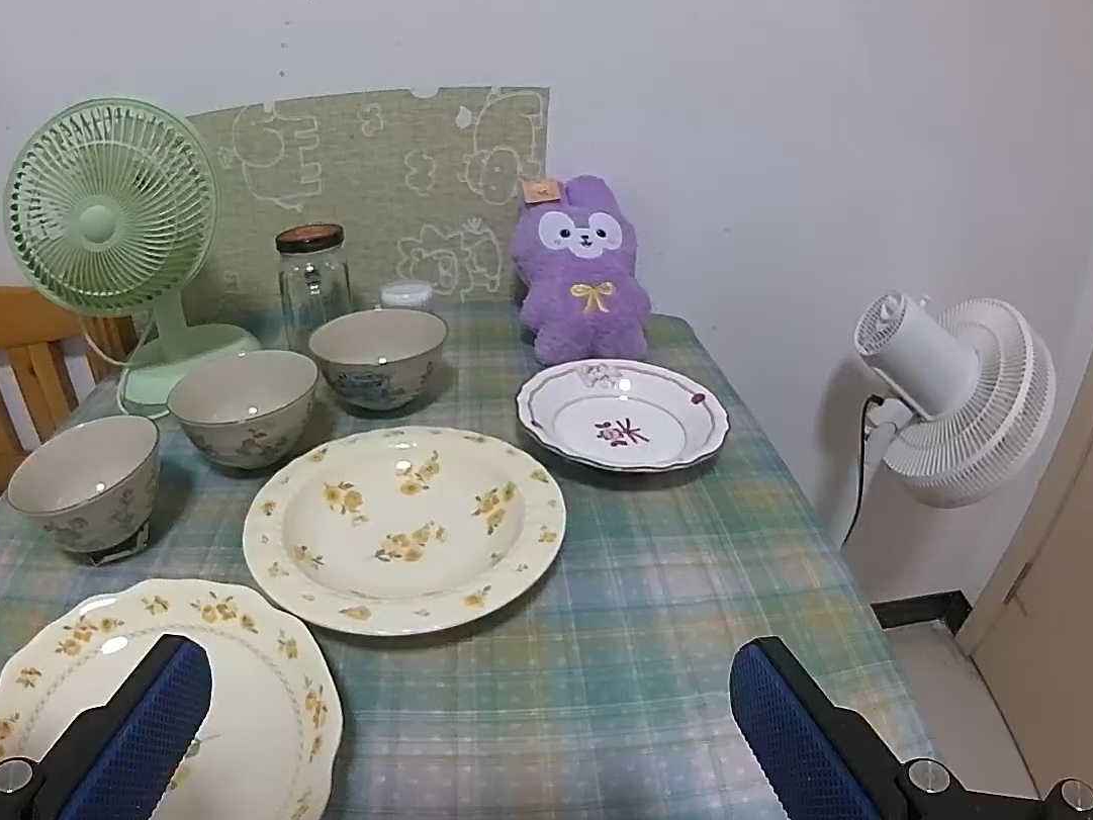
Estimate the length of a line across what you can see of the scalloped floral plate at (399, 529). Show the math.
Actual size ≈ 20.0 cm
Opposite edges: (244, 531), (563, 531)
Size in pixels = 563 - 244 = 319 px
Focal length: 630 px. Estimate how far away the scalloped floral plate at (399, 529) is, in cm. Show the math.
Distance = focal length * actual size / size in pixels = 630 * 20.0 / 319 = 39.5 cm
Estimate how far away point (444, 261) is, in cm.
72.3
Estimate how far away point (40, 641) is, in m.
0.295
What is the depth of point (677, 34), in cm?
55.5
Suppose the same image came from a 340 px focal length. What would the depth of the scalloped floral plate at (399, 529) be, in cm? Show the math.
Distance = focal length * actual size / size in pixels = 340 * 20.0 / 319 = 21.3 cm
